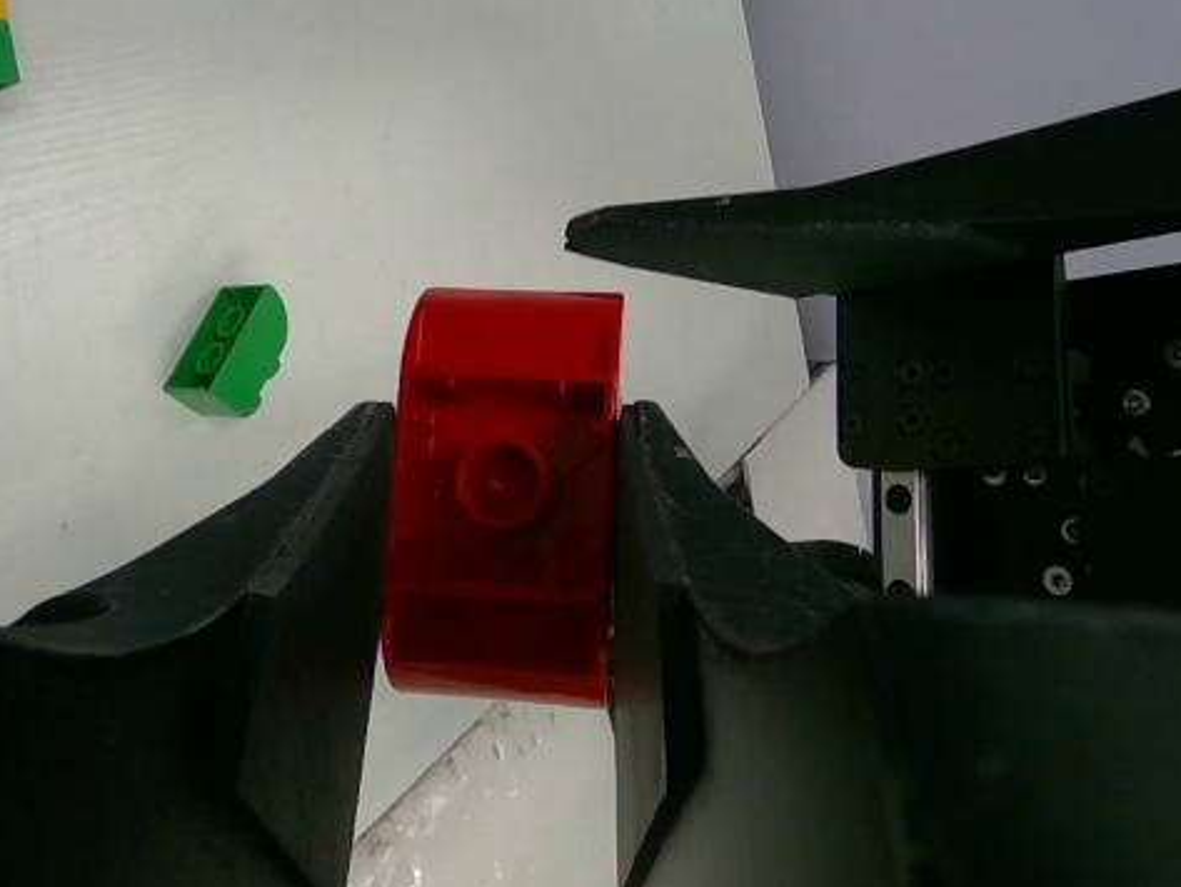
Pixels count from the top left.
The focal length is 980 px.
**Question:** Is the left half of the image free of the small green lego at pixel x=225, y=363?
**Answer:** No.

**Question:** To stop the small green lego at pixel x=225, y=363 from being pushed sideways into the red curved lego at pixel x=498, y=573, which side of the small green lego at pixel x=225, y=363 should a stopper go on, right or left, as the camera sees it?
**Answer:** Right.

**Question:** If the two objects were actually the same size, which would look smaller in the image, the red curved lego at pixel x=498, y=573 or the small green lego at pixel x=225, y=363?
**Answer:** The small green lego.

